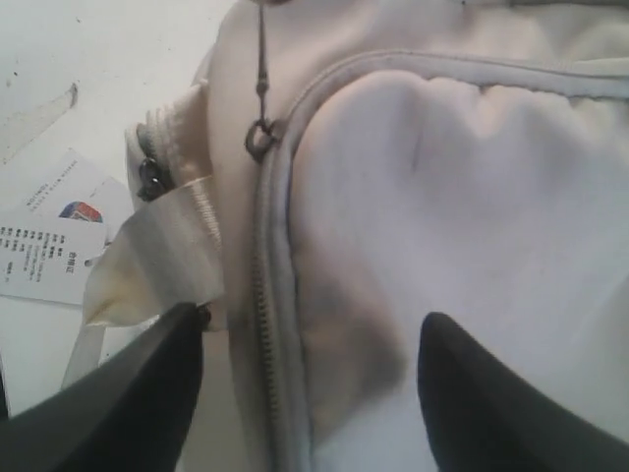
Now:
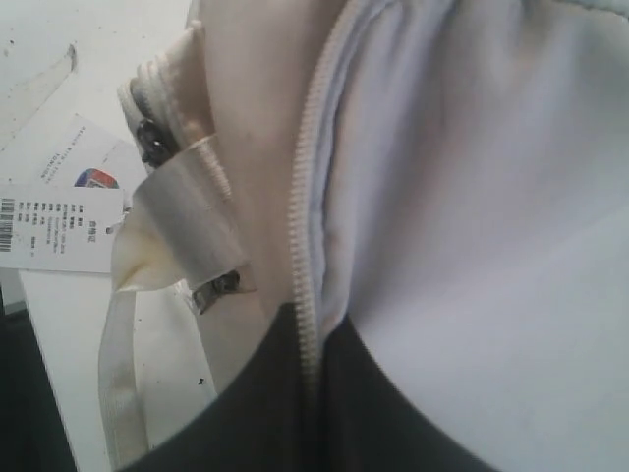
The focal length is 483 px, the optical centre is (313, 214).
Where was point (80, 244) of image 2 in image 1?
[56, 274]
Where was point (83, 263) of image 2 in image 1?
[57, 293]
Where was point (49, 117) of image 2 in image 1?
[43, 148]
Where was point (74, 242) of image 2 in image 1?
[51, 271]
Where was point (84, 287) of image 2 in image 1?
[55, 317]
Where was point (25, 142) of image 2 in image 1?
[15, 169]
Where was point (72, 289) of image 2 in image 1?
[42, 318]
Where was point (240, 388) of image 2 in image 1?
on the gripper
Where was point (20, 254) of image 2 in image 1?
out of view
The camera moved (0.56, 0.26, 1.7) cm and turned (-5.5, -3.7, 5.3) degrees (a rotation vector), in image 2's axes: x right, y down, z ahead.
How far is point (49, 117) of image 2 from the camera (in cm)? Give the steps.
Match in image 1: (43, 148)
Lens distortion: small
Without the rotation = (43, 148) rotated by (5.5, 3.7, -5.3) degrees = (72, 127)
Disparity in x = 72 - 49 = 23 px
Pixels from centre = 72 - 313 = -241 px
Depth = (focal length · move right - pixels from centre · move ahead) / disparity = (483 · 0.56 - (-241) · 1.7) / 23 = (270.48 - (-409.7)) / 23 = 680.18 / 23 = 29.6 cm
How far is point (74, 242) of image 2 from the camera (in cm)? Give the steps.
Match in image 1: (51, 271)
Lens distortion: small
Without the rotation = (51, 271) rotated by (5.5, 3.7, -5.3) degrees = (96, 245)
Disparity in x = 96 - 74 = 22 px
Pixels from centre = 96 - 313 = -217 px
Depth = (focal length · move right - pixels from centre · move ahead) / disparity = (483 · 0.56 - (-217) · 1.7) / 22 = (270.48 - (-368.9)) / 22 = 639.38 / 22 = 29.1 cm
